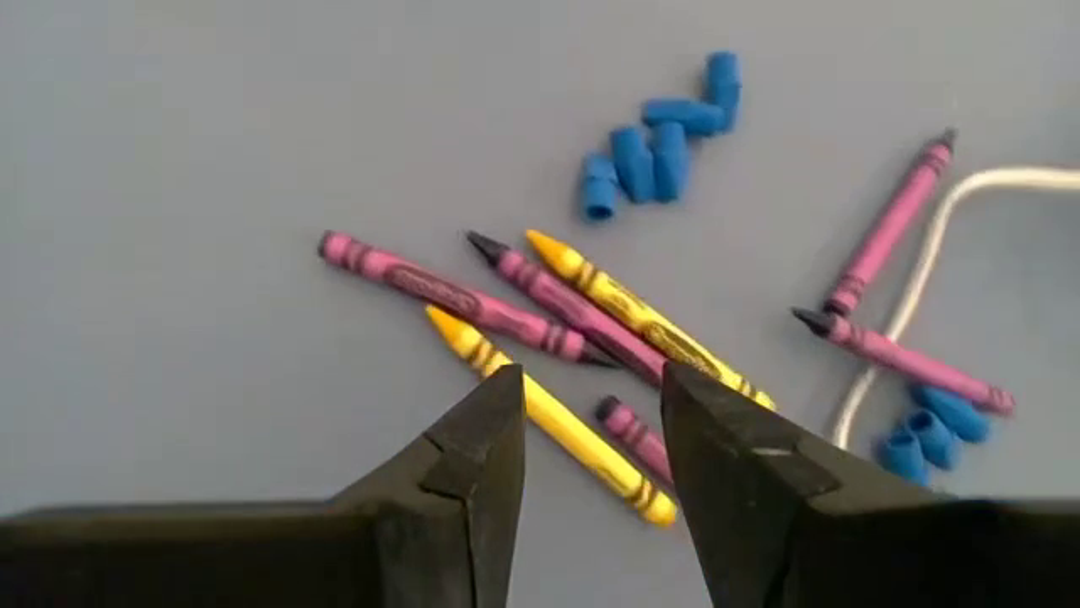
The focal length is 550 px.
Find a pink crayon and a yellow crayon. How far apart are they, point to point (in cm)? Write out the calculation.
Pink crayon: pixel (350, 254), depth ≈ 15.3 cm
Yellow crayon: pixel (469, 345), depth ≈ 15.3 cm
Difference in the image plane ≈ 4.2 cm
Depth difference = 15.3 - 15.3 = 0.0 cm
Total distance = sqrt(difference in the image plane^2 + depth difference^2) = sqrt(4.2^2 + 0.0^2) = 4.2 cm
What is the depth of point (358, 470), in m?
0.15
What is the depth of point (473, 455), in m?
0.07
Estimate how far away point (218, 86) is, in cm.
16.1
